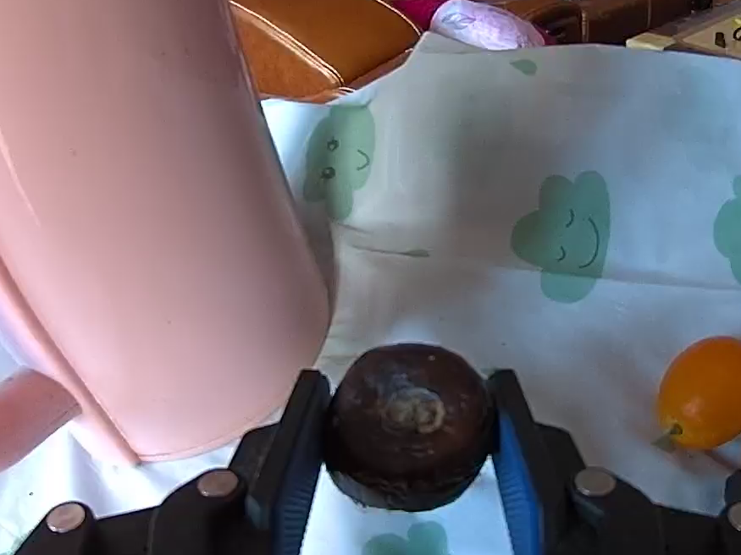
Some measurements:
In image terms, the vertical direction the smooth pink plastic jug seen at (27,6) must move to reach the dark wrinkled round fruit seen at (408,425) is down.
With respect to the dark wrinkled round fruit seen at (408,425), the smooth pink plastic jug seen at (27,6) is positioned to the left in the frame.
